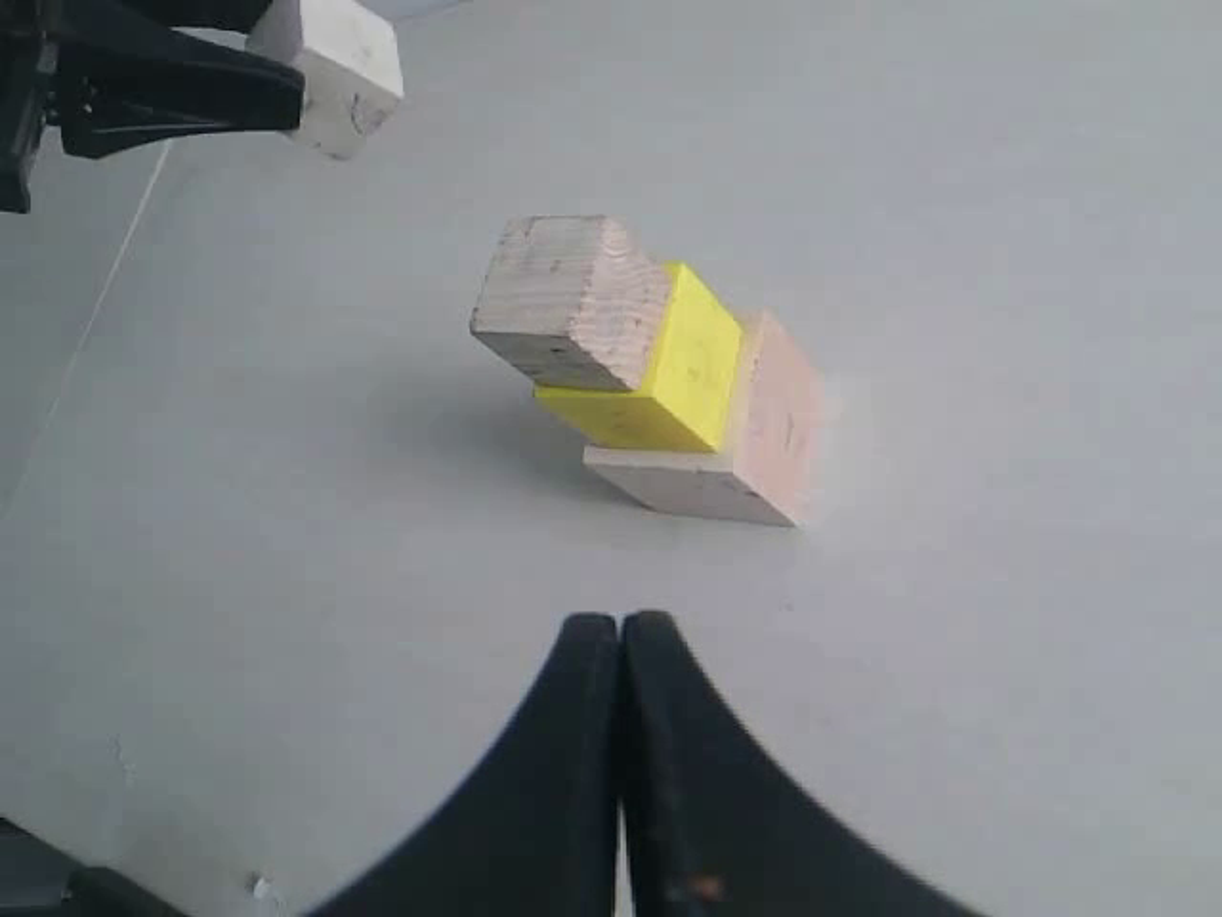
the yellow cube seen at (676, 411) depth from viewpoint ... 37.1 cm
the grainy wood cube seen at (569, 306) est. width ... 6.7 cm
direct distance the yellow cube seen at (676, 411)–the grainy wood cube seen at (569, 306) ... 7.0 cm
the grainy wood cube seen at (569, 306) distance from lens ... 32.7 cm
